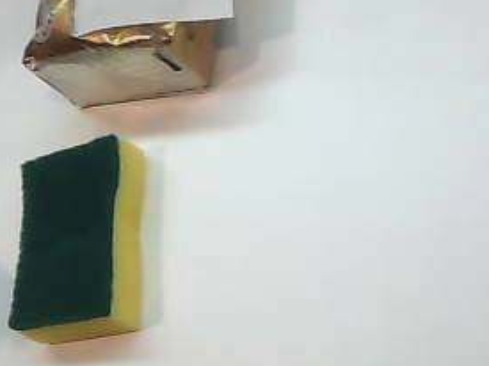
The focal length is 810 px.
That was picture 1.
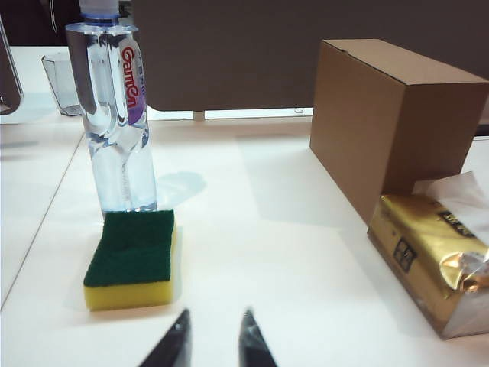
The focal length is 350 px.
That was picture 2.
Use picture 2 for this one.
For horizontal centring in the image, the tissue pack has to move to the left.
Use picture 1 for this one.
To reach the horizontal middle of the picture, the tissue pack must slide right.
